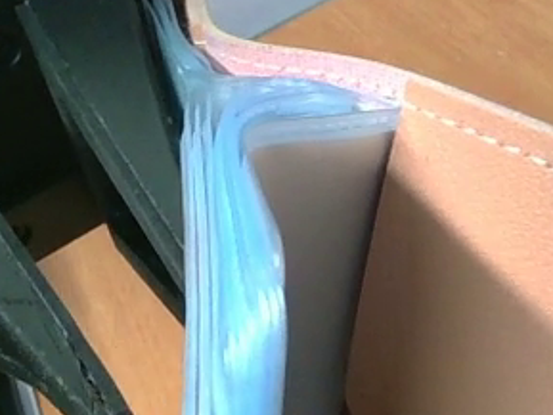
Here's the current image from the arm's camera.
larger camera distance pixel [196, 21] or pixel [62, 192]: Pixel [62, 192].
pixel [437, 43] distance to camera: 67.6 cm.
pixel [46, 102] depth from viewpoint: 15.4 cm.
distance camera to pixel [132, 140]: 12.5 cm.
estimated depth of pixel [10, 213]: 16.2 cm.
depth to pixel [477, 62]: 64.5 cm.
